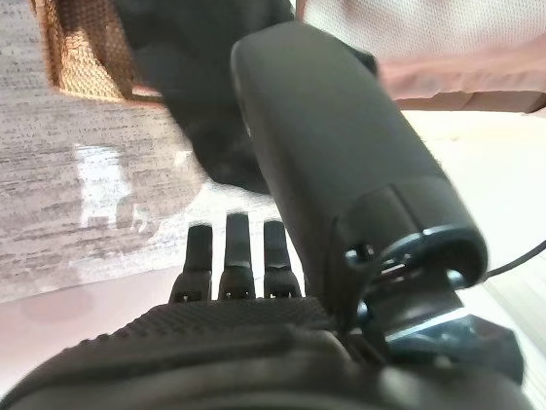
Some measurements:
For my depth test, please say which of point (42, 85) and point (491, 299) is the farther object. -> Point (491, 299)
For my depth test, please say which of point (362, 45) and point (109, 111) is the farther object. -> Point (109, 111)
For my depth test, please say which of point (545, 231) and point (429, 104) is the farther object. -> Point (545, 231)
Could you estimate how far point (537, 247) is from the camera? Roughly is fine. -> About 2.32 m
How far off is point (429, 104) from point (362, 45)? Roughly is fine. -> About 0.33 m
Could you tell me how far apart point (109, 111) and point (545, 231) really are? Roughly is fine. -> About 2.81 m
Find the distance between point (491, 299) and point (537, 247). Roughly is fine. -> About 0.51 m
